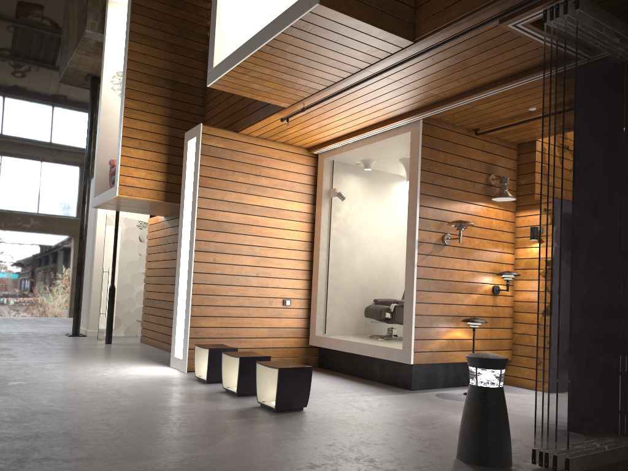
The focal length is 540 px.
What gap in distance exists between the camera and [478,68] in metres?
4.74

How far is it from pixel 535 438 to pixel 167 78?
6.69m

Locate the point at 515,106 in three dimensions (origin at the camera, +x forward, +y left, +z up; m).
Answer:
(5.61, -2.08, 1.61)

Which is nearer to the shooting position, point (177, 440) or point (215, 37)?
point (177, 440)

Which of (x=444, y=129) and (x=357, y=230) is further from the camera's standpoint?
(x=357, y=230)

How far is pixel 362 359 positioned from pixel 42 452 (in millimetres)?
4238

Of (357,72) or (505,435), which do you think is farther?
(357,72)

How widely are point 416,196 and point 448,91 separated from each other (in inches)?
46.7

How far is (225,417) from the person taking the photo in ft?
14.4

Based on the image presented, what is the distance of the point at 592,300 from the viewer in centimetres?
343

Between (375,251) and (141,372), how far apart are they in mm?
3656

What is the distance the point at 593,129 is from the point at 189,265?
4737 millimetres

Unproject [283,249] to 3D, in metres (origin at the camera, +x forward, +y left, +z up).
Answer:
(7.38, 0.41, 0.17)

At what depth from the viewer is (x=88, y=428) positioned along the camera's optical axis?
3.86 m

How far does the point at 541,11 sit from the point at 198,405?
4.06 metres

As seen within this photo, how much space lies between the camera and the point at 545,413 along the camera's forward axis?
11.2 ft

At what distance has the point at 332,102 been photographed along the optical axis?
18.9 feet

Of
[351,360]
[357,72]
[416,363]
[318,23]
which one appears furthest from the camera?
[351,360]

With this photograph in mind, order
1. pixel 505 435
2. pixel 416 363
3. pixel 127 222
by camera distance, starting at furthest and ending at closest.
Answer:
1. pixel 127 222
2. pixel 416 363
3. pixel 505 435

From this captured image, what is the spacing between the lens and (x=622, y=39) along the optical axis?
12.2 feet

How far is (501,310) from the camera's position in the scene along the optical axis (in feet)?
22.1

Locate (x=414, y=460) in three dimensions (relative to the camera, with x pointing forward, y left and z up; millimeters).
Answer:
(3462, -639, -1263)

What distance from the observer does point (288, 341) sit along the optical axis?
7.40 metres
